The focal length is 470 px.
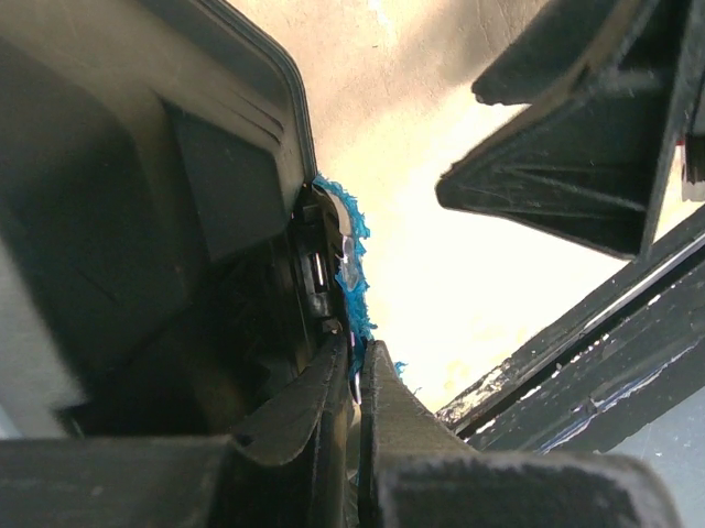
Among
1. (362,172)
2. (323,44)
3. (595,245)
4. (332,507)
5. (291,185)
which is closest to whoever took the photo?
(332,507)

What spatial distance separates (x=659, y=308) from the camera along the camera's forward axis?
0.332 meters

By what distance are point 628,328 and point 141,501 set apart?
1.243 ft

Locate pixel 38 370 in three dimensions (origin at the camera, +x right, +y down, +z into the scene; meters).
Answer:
(-0.040, 0.014, 0.063)

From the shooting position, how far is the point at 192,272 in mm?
90

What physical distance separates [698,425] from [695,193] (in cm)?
35.5

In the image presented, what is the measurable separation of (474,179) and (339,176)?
0.108 metres

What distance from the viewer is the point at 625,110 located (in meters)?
0.129

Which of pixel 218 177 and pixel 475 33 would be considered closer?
pixel 218 177

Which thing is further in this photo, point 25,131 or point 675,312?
point 675,312

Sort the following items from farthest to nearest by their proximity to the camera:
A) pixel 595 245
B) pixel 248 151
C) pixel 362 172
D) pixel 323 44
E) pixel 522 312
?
pixel 522 312 → pixel 362 172 → pixel 323 44 → pixel 595 245 → pixel 248 151

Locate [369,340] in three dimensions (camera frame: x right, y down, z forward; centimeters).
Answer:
(0.5, 2.2, 13.6)

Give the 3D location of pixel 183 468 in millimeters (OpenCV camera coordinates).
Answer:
(-11, 14, 33)

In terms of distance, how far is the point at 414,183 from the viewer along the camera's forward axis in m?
0.273

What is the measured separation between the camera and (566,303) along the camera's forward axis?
0.326 metres

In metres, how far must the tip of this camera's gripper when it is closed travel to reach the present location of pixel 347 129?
0.145

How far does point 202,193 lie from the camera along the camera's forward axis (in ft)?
0.309

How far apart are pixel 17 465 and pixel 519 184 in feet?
0.534

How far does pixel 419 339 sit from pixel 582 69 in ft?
0.740

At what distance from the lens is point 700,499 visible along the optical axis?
1.470 feet

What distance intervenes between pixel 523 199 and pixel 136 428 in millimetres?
144

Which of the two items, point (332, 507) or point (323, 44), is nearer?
point (332, 507)

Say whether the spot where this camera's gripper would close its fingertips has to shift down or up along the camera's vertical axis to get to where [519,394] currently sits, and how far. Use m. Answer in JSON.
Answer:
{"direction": "down", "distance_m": 0.077}

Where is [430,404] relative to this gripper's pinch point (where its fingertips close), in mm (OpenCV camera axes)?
(58, 82, 210)

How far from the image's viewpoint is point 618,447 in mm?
394

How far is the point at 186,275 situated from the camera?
0.290 ft

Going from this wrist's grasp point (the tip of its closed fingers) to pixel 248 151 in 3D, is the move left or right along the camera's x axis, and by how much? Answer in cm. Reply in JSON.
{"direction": "left", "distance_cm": 2.4}
